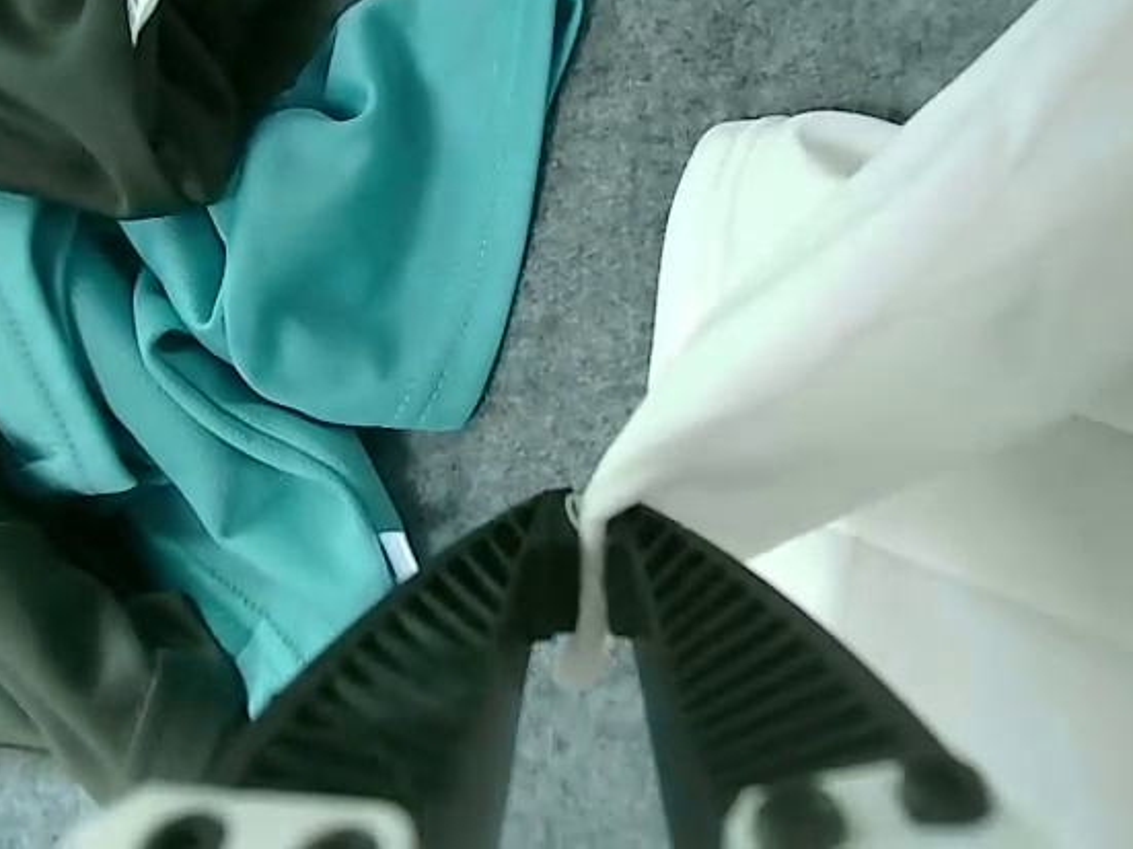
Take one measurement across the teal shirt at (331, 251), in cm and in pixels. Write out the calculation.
Real size ~ 16.0 cm
Endpoints: (78, 492), (581, 15)
Size in the image = sqrt((581 - 78)**2 + (492 - 15)**2) = 693 px
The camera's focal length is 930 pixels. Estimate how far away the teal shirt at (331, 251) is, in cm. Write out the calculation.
Depth = focal length * real size / size in the image = 930 * 16.0 / 693 = 21.5 cm
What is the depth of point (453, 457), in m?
0.22
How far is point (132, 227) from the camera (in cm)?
19.8
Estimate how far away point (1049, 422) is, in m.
0.16
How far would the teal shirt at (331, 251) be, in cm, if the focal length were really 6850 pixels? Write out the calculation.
Depth = focal length * real size / size in the image = 6850 * 16.0 / 693 = 158.2 cm
